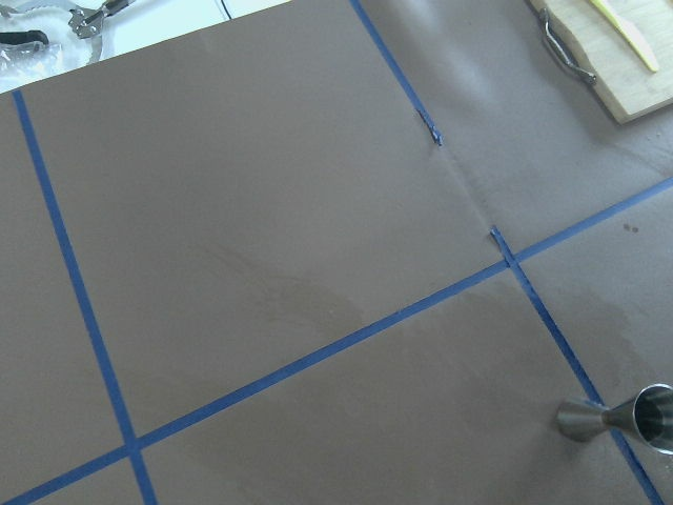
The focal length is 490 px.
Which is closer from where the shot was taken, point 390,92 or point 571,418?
point 571,418

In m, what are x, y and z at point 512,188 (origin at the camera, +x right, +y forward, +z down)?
(0.193, 0.538, -0.073)

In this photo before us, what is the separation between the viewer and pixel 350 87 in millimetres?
562

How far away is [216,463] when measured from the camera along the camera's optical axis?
426 millimetres

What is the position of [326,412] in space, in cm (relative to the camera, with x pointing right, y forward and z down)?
(-1.0, 44.7, 14.4)

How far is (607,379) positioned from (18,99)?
673 millimetres

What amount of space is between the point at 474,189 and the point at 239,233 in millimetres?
257

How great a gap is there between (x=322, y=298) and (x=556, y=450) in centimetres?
26.0

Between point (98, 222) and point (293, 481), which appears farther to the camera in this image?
point (98, 222)

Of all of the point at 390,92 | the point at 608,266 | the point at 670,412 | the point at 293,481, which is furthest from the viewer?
the point at 390,92

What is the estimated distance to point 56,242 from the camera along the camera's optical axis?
1.562ft

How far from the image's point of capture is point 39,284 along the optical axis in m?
0.462

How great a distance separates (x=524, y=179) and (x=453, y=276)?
144 millimetres

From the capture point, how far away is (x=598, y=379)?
1.568ft

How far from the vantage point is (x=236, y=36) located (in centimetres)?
57.1

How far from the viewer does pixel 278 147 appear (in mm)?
530

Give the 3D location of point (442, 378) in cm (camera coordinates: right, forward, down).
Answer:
(10.0, 46.6, 11.7)

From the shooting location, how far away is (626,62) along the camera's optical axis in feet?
1.924

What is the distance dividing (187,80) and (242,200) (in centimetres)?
16.0

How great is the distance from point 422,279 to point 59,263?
35.5cm

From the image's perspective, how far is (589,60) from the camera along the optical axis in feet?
1.916

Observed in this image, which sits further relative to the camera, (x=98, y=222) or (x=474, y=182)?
(x=474, y=182)

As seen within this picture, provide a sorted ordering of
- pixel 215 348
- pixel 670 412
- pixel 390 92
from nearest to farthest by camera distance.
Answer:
pixel 670 412 → pixel 215 348 → pixel 390 92
